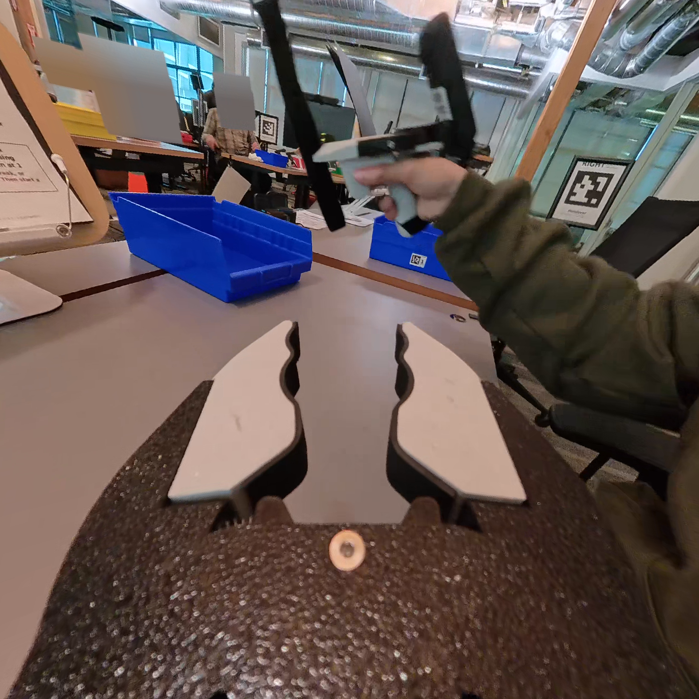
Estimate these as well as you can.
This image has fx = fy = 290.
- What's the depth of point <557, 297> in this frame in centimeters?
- 32.9 cm
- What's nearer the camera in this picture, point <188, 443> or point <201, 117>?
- point <188, 443>
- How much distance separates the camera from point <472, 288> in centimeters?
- 37.0 cm
